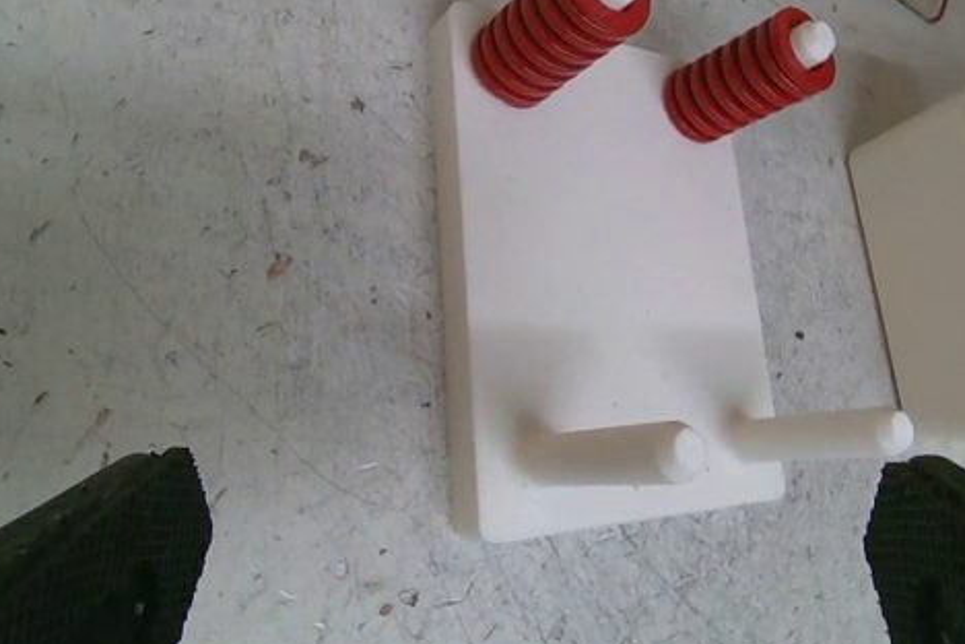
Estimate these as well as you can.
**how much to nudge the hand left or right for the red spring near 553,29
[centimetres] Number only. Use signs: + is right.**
0.1

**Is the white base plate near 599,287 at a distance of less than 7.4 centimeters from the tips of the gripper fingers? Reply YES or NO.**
NO

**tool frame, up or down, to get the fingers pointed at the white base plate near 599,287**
down

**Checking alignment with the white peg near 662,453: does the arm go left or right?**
right

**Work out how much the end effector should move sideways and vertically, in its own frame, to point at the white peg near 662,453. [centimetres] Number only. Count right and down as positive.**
(2.5, 4.8)

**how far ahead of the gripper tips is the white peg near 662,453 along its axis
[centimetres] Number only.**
6.3

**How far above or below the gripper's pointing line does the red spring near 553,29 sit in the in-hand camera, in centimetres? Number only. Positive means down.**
-2.4

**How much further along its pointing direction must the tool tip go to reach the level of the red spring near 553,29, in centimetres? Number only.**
14.7

